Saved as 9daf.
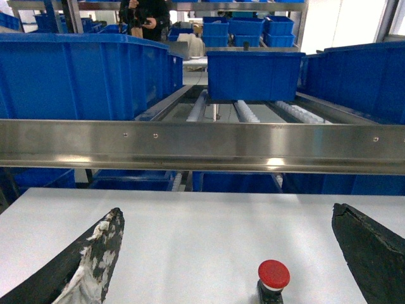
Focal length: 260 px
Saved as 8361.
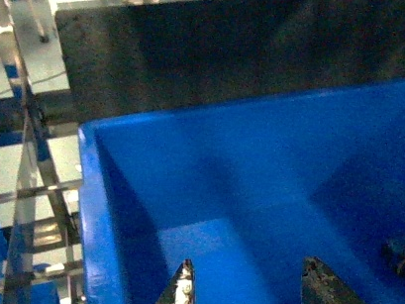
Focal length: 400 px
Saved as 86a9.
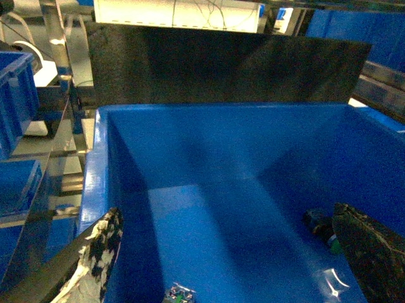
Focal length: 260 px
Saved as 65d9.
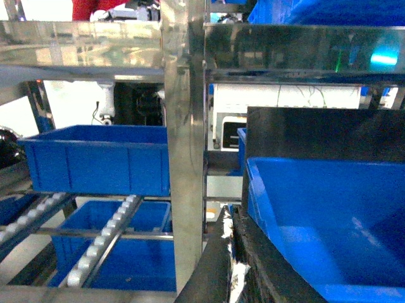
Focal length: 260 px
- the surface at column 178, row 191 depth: 28.5 cm.
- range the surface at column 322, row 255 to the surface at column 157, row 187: 47.8 cm.
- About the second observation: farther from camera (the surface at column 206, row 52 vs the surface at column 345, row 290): The surface at column 206, row 52.
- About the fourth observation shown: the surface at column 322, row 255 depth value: 50.0 cm.
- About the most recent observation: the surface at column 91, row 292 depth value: 40.8 cm.
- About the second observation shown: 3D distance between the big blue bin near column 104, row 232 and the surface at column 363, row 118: 38.3 cm.
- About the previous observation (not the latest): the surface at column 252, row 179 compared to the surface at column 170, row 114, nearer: The surface at column 170, row 114.
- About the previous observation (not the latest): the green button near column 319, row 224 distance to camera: 41.2 cm.
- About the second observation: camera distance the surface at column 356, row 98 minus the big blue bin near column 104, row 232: 21.5 cm.
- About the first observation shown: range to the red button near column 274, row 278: 30.1 cm.
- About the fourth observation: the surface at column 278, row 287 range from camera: 6.1 cm.
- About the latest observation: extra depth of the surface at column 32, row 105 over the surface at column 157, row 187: 21.8 cm.
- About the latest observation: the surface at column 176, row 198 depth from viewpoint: 29.0 cm.
